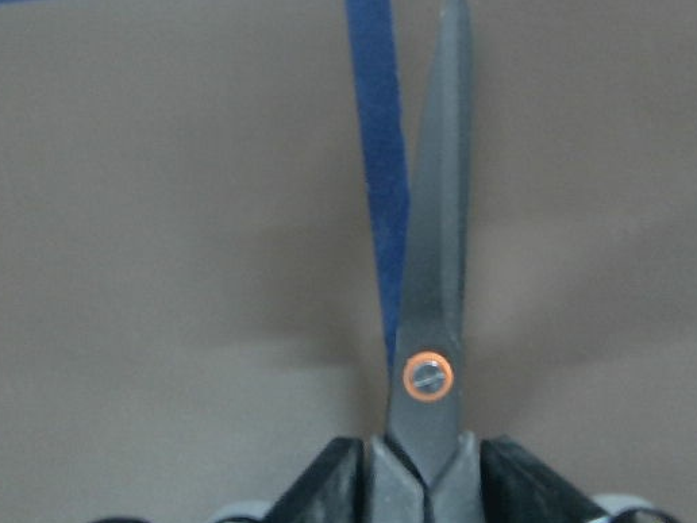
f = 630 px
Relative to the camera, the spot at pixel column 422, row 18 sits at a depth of 0.137 m.
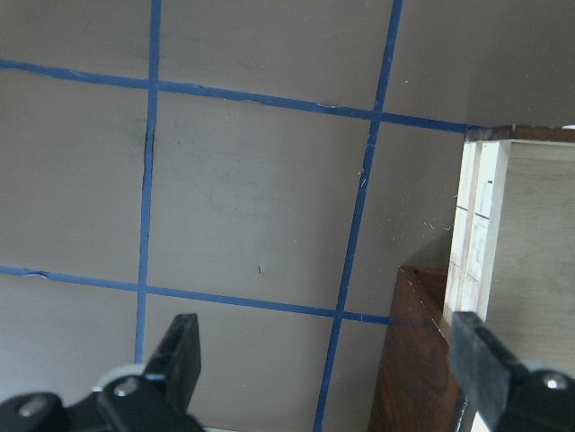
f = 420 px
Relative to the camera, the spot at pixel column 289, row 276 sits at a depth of 0.494 m.
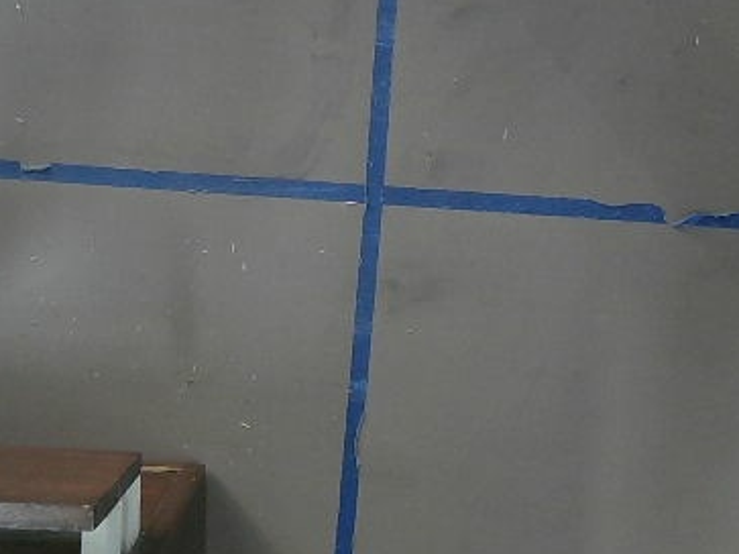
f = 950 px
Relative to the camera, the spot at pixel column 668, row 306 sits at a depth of 0.515 m.
